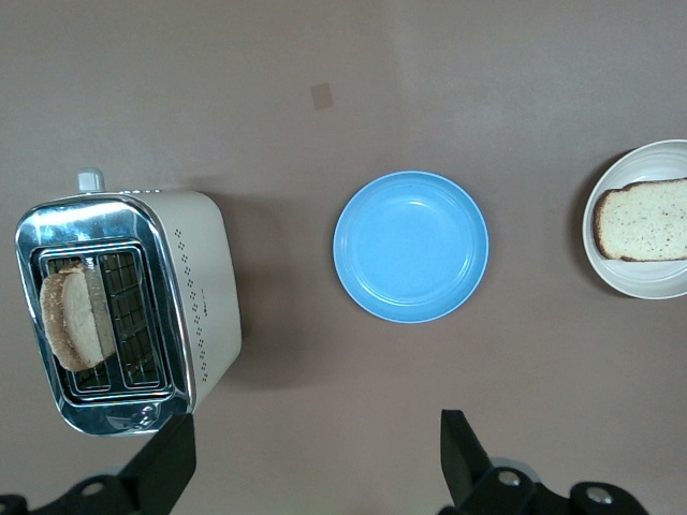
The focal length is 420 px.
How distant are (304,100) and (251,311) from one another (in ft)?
0.967

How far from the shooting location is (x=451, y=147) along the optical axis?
1.749ft

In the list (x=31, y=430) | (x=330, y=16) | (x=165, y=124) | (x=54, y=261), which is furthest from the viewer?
(x=31, y=430)

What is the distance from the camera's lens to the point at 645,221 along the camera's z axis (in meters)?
0.518

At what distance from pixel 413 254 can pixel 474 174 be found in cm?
13.0

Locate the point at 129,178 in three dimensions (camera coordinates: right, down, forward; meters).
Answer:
(-0.297, -0.114, 0.563)

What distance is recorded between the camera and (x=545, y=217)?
542 millimetres

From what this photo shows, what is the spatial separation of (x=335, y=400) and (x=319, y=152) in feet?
1.156

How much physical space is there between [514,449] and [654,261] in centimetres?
32.3

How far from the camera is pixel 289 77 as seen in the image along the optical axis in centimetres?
52.8

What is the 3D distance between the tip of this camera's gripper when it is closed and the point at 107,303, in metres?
0.332

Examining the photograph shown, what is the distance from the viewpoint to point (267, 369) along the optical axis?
0.605 metres

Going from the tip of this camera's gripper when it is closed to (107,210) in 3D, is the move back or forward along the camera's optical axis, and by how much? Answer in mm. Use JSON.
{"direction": "forward", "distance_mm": 220}

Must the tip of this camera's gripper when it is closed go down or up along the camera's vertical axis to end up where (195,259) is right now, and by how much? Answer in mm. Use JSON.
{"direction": "up", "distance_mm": 66}

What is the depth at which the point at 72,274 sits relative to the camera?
0.383 m

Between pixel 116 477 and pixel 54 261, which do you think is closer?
pixel 116 477

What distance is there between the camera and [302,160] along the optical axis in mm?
546

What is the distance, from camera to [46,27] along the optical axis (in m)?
0.533

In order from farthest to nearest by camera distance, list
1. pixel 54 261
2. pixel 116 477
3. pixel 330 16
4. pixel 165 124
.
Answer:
pixel 165 124, pixel 330 16, pixel 54 261, pixel 116 477

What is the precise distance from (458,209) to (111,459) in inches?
25.53

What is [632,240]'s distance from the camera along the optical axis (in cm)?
52.3

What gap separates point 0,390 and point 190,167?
0.463 meters

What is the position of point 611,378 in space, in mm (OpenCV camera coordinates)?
(371, 163, 578)

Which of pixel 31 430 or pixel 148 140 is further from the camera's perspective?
pixel 31 430

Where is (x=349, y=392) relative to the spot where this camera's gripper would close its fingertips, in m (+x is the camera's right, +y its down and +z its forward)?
(0.014, 0.127, 0.440)

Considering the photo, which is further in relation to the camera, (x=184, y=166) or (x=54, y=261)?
(x=184, y=166)

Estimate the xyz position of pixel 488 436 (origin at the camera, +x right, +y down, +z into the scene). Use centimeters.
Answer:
(20.8, 25.5, 60.5)
